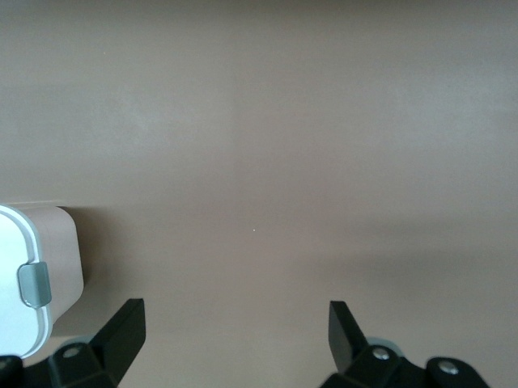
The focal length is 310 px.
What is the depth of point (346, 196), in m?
0.575
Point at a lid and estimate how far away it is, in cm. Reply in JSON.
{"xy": [26, 319], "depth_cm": 44.6}
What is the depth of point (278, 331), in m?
0.609
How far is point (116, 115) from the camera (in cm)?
56.7
